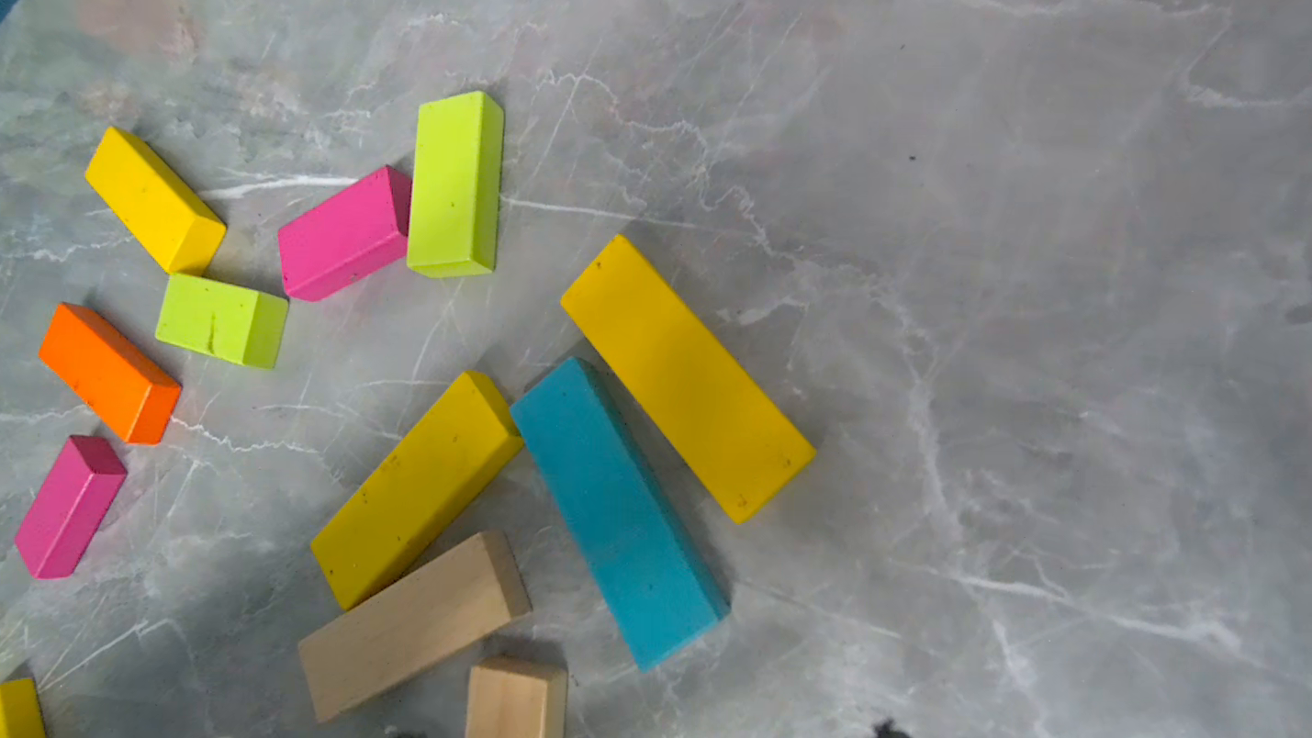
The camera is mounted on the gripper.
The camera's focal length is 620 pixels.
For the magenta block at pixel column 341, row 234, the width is 33mm.
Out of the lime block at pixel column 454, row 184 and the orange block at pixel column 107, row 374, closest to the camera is the lime block.
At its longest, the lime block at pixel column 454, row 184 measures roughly 65mm.
